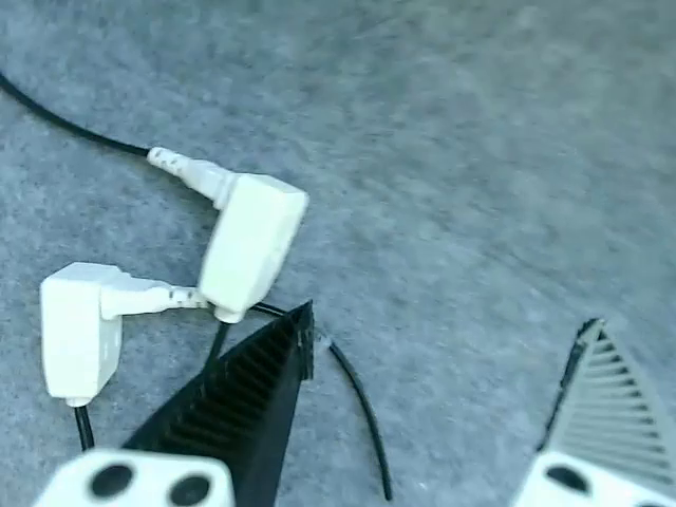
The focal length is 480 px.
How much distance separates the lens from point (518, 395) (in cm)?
19.9

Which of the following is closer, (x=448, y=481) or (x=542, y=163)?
(x=542, y=163)

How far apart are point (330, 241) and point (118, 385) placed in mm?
113

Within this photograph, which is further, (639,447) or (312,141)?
(312,141)

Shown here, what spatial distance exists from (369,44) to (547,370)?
14.7 centimetres

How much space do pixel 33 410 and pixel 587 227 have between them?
24.7 centimetres

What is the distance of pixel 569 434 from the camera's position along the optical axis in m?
0.081

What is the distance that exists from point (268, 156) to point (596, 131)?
0.124 m

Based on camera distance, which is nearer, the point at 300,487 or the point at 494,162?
the point at 494,162

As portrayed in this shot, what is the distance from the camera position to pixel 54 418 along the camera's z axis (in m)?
0.213

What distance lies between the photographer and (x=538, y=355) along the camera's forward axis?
0.195m

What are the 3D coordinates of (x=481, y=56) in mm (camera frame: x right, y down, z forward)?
(53, -73, 177)

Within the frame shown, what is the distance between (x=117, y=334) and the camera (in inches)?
7.87

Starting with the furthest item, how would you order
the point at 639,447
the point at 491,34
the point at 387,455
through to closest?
the point at 387,455 > the point at 491,34 > the point at 639,447

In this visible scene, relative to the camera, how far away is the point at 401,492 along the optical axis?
21.0 cm

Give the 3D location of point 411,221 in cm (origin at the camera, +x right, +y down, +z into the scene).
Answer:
(2.9, -1.3, 18.9)

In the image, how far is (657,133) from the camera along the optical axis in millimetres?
178

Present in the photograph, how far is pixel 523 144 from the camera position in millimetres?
181

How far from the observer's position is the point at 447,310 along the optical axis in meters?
0.194

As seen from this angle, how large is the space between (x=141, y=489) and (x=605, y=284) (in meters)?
0.180

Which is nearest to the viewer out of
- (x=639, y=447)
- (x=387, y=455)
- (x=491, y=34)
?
(x=639, y=447)

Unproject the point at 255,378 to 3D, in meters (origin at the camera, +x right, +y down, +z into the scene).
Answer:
(-0.018, 0.026, 0.102)

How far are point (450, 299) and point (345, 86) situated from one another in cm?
9.3
